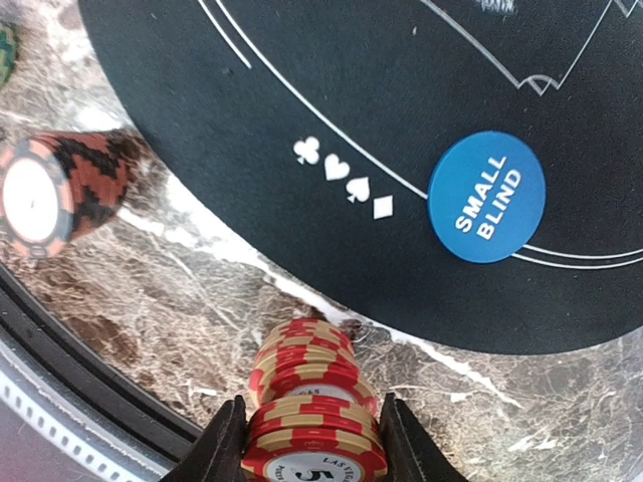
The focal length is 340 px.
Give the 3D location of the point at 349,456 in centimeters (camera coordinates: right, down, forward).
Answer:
(0.9, 5.2, 7.2)

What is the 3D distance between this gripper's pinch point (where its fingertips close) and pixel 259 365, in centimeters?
2.9

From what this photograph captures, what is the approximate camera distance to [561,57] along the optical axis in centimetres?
9.7

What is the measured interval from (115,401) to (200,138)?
14.8 cm

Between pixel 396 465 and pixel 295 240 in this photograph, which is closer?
pixel 396 465

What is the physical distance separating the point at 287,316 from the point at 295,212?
0.043 meters

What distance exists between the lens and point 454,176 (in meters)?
0.110

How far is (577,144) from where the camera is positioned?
0.107m

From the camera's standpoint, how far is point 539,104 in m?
0.103

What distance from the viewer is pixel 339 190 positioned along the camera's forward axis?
0.116 m

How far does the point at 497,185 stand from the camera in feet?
0.360

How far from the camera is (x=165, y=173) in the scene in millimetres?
118

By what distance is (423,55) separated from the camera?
0.101 metres

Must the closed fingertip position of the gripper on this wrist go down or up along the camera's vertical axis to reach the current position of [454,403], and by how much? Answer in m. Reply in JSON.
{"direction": "down", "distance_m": 0.029}

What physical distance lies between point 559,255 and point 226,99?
14.6cm

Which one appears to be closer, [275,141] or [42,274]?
[275,141]

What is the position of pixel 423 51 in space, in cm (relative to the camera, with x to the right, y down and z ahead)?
(3.8, -6.4, 10.0)

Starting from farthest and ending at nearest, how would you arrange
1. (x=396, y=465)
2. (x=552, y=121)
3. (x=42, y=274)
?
(x=42, y=274) > (x=552, y=121) > (x=396, y=465)

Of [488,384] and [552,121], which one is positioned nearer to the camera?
[552,121]

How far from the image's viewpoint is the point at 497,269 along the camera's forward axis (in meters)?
0.124

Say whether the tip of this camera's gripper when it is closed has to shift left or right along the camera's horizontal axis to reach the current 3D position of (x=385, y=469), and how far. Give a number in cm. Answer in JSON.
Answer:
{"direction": "right", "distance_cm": 1.8}

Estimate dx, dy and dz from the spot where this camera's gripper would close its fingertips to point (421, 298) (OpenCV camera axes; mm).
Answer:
(42, -30, 35)

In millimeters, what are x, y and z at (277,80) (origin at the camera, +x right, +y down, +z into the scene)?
(-11, -53, 105)

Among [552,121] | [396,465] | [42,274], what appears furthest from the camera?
[42,274]

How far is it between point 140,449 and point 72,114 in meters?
0.186

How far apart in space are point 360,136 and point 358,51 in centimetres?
2.9

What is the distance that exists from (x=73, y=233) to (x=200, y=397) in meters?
0.101
